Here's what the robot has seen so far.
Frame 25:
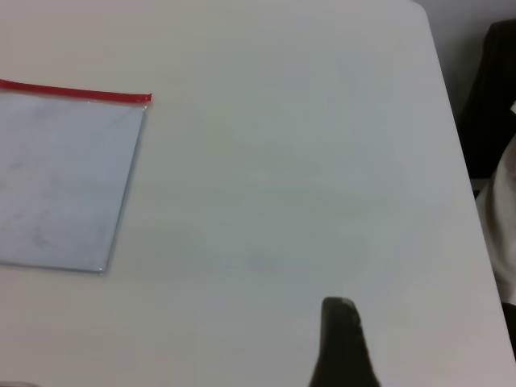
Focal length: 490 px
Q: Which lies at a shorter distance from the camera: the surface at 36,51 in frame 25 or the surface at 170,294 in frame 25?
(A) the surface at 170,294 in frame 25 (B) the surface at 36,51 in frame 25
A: (A) the surface at 170,294 in frame 25
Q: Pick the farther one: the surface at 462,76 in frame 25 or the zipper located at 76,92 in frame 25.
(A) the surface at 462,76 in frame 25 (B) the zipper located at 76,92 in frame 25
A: (A) the surface at 462,76 in frame 25
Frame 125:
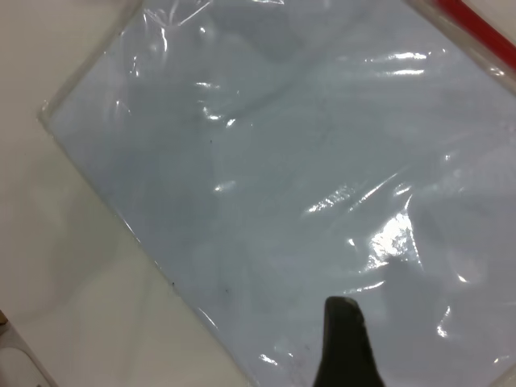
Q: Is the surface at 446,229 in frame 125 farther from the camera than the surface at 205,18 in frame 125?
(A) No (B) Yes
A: (A) No
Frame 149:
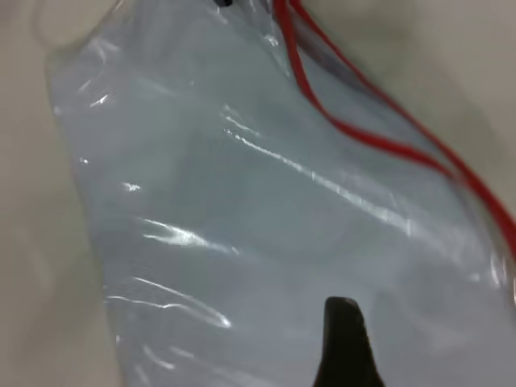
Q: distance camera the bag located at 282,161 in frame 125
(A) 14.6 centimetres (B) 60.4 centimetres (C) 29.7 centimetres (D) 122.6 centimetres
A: (C) 29.7 centimetres
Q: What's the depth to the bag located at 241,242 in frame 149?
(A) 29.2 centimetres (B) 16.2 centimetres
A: (A) 29.2 centimetres
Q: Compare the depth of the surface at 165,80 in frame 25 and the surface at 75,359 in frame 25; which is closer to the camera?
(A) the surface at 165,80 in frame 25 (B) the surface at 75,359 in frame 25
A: (B) the surface at 75,359 in frame 25
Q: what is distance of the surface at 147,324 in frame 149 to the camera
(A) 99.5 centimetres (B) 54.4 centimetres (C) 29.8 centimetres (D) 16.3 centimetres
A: (C) 29.8 centimetres
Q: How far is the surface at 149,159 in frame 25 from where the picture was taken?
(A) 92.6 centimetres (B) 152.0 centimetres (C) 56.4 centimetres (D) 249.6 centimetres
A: (C) 56.4 centimetres
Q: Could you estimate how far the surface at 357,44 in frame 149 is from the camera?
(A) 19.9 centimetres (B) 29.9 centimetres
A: (B) 29.9 centimetres
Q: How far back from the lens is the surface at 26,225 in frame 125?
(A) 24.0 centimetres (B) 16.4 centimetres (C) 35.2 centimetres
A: (C) 35.2 centimetres
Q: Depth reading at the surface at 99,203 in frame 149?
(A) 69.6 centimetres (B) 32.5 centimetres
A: (B) 32.5 centimetres
